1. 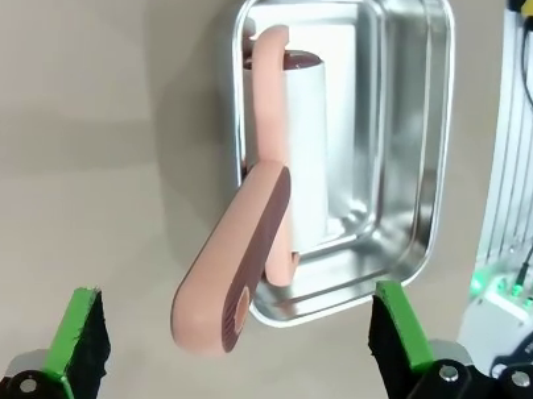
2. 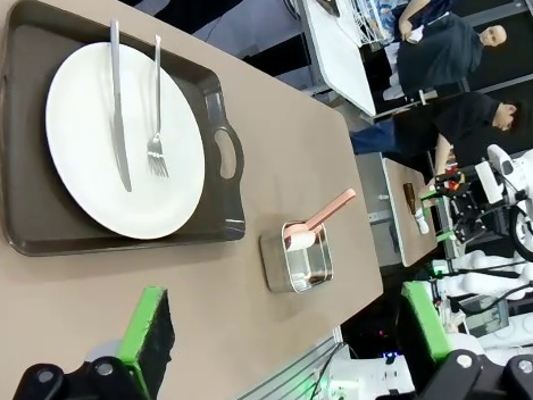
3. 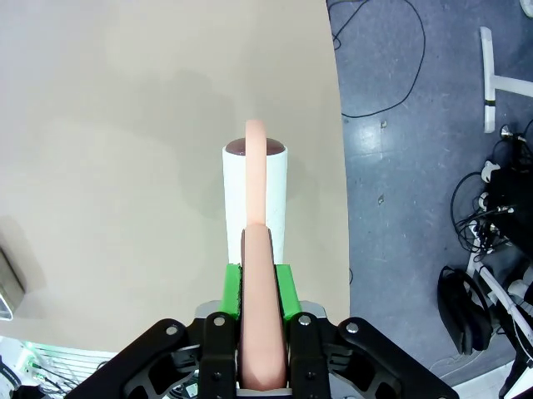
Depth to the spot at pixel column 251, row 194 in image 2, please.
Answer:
Looks like 73.6 cm.
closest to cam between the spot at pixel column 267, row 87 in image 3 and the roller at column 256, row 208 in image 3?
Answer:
That would be the roller at column 256, row 208 in image 3.
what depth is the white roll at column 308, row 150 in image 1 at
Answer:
It's 23.8 cm away.
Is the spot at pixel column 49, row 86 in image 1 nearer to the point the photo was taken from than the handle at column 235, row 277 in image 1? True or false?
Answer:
False.
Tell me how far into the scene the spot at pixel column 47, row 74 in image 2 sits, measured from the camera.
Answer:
Estimated at 41.4 cm.
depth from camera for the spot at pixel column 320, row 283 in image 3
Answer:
Its depth is about 35.8 cm.
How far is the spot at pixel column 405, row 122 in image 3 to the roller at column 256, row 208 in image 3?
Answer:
111.9 cm
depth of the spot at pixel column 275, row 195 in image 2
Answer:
Roughly 81.0 cm from the viewpoint.
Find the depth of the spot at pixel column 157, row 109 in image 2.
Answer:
That's 53.8 cm.
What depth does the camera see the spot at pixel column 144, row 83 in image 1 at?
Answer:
23.7 cm or so.
